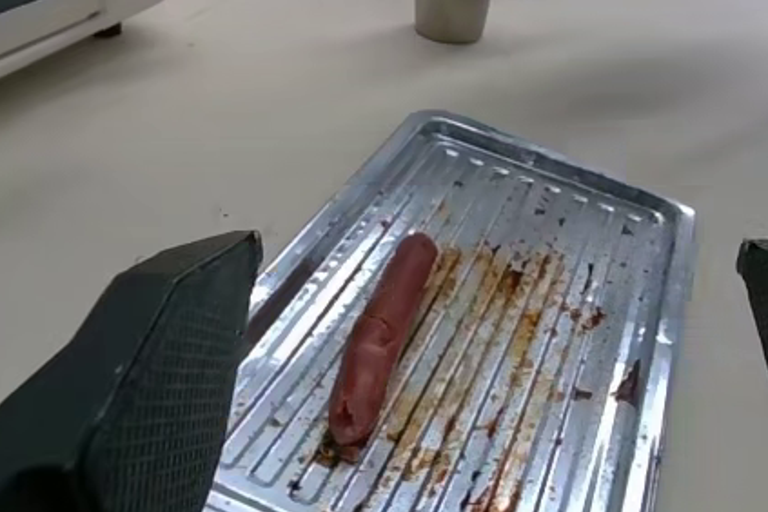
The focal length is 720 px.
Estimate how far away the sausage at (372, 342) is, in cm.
24.0
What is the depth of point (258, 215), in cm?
30.4
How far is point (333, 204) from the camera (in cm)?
29.3
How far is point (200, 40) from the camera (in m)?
0.441
